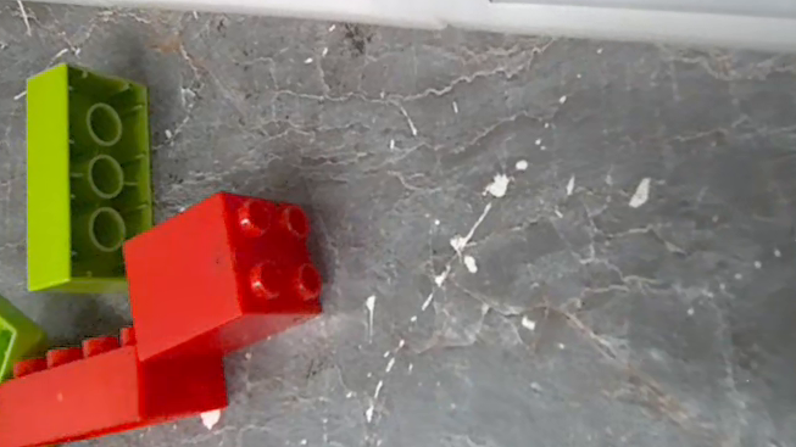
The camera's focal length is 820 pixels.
Q1. Which way should the green lego at (92, 132) slide to get closer to the centre of the photo, right or left?
A1. Right.

Q2. Which way should the camera turn, left or right, for the green lego at (92, 132) to leave the frame before whatever is at the centre of the current view does?
A2. Right.

Q3. After a quarter turn to the left, which edge would the red lego at (221, 268) be closer to, the bottom or top?
A3. Bottom.

Q4. Using top-left origin pixel coordinates, which of the green lego at (92, 132) or the red lego at (221, 268) has the minimum vertical coordinate?
A4. The green lego.

Q5. Compared with panning left, does panning the camera right carry less or more chance of the red lego at (221, 268) blocking the middle of the view?
A5. Less.

